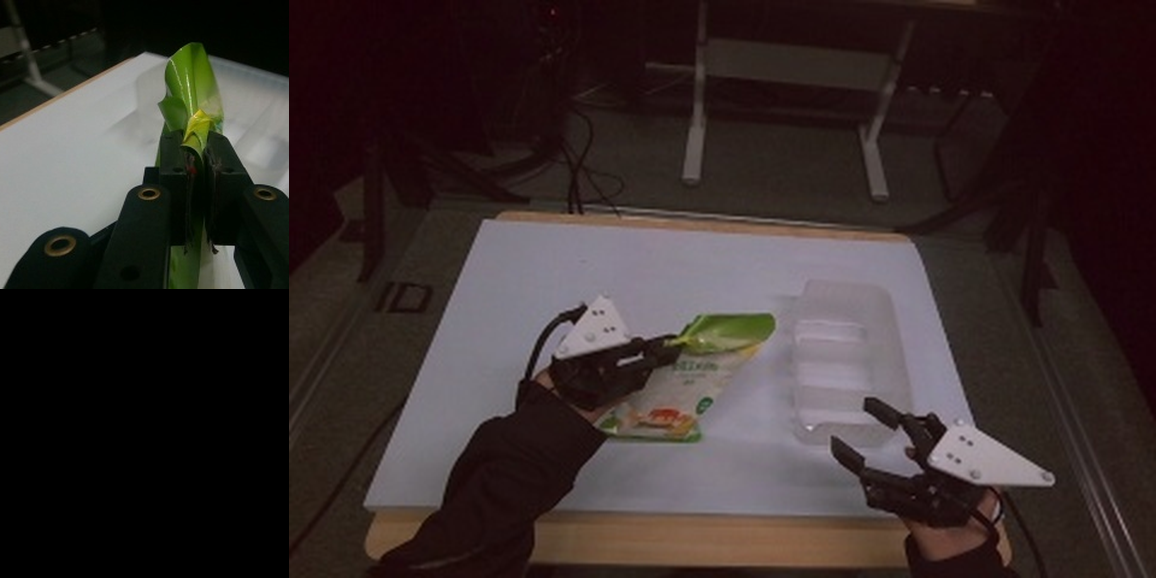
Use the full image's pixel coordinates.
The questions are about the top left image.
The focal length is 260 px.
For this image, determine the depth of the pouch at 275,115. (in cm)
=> About 37.8 cm from the camera.
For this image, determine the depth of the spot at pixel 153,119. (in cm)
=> About 37.2 cm from the camera.
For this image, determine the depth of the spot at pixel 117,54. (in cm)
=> About 153.9 cm from the camera.
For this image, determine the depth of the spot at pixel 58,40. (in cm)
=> About 236.8 cm from the camera.
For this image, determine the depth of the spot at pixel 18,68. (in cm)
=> About 212.7 cm from the camera.
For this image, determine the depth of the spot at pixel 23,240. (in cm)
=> About 30.0 cm from the camera.
